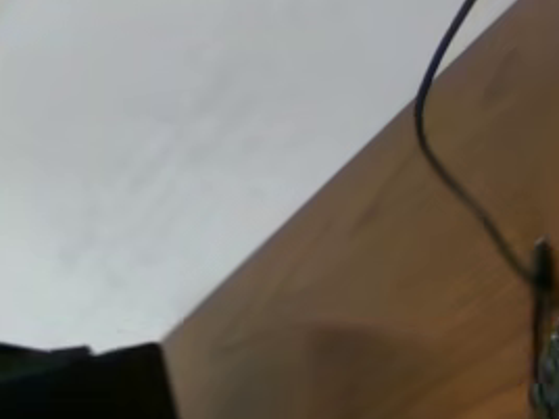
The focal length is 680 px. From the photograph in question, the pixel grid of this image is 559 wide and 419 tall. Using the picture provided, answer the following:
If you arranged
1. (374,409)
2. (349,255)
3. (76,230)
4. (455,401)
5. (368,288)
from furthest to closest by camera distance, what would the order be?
(76,230) → (349,255) → (368,288) → (374,409) → (455,401)

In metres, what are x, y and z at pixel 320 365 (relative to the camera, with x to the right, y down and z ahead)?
(0.026, 0.108, 0.490)

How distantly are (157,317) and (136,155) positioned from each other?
0.205 meters

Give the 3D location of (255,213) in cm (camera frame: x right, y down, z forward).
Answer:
(-2.6, 0.4, 69.2)

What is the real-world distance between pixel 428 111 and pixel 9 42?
0.383 meters

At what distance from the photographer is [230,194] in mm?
681

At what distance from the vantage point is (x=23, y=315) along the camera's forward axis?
2.503 feet

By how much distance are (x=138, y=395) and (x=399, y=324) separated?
188 mm

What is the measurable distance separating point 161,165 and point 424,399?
362 mm

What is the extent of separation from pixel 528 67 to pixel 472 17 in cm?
10.4

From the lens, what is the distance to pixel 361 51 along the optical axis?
0.606m

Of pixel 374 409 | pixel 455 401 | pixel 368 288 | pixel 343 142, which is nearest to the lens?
pixel 455 401

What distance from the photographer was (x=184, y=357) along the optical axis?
26.94 inches

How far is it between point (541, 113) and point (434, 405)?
0.206 meters

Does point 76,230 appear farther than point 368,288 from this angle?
Yes

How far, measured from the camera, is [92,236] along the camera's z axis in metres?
0.706

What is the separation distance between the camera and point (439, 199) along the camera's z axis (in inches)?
19.71

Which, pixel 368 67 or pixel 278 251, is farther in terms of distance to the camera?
pixel 278 251

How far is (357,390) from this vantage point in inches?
17.50

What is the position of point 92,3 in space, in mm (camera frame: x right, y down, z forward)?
(-167, -185, 578)

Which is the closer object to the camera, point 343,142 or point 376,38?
point 376,38

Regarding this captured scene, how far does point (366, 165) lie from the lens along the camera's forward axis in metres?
0.627

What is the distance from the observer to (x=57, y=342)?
2.569 ft
